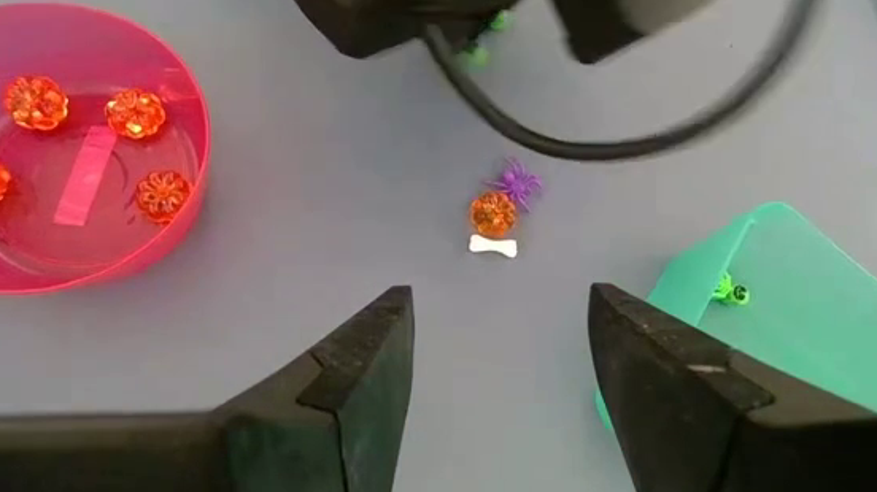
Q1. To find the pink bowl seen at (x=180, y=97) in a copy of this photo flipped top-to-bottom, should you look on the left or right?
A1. left

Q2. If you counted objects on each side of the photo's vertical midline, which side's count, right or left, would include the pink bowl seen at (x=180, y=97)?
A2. left

